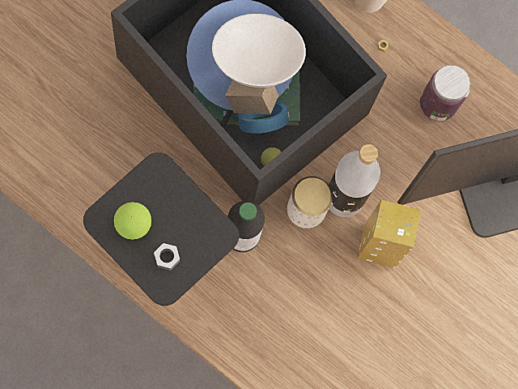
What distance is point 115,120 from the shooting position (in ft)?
7.52

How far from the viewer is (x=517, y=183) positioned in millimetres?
2301

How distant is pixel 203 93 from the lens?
7.307ft

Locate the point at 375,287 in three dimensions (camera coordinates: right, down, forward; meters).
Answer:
(0.217, 0.173, 2.243)

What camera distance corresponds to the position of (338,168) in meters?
2.10

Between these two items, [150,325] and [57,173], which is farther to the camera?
[150,325]

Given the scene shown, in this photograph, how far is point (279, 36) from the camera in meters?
2.19

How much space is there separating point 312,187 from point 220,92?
25.4 cm

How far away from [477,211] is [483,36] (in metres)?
1.00

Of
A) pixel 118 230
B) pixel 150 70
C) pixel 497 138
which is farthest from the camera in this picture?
pixel 150 70

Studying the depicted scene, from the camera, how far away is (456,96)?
2.22 metres

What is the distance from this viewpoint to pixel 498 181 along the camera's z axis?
2.30 meters

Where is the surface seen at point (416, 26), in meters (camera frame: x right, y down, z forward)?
(0.312, -0.333, 2.380)

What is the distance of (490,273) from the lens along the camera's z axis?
7.427 feet

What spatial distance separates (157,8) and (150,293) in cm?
55.3

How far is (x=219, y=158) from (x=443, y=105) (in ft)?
1.42
